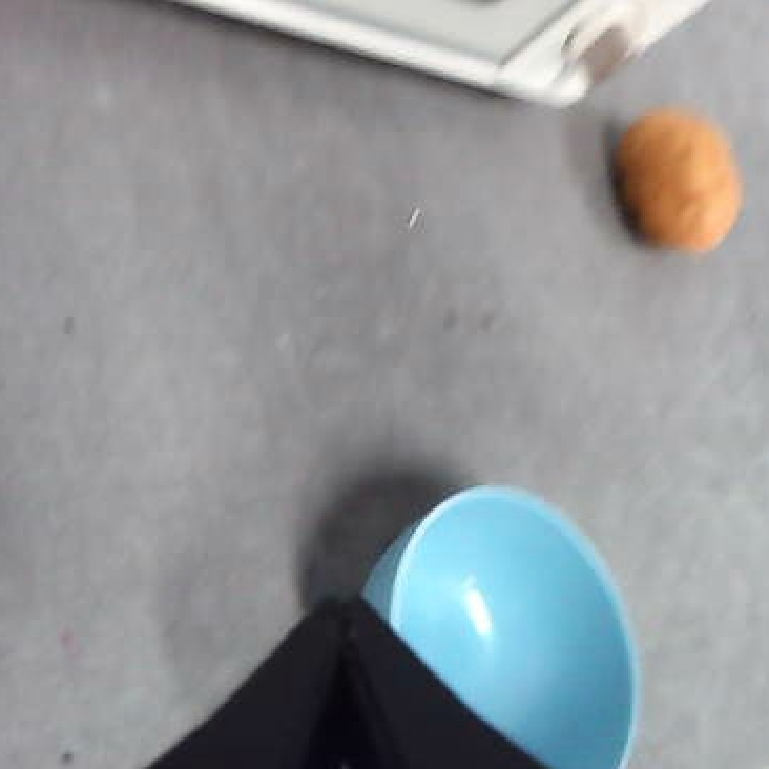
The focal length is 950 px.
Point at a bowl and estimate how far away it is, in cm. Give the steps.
Position in the image: (490, 587)
Opposite edges: (425, 520), (633, 728)
Size in the image = sqrt((633 - 425)^2 + (728 - 520)^2) = 294 px
Real size ≈ 11.1 cm
Distance = focal length * real size / size in the image = 950 * 11.1 / 294 = 35.9 cm
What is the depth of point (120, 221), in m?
0.36
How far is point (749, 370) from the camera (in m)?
0.60
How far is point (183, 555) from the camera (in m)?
0.34
